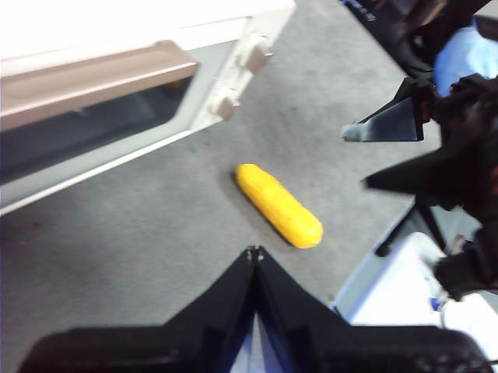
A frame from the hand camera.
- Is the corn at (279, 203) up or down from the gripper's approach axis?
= down
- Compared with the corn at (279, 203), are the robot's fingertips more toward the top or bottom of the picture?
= bottom
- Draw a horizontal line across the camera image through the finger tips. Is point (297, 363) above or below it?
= below
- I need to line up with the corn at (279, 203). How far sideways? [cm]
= right 2.9
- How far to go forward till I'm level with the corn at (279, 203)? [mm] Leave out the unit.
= 290
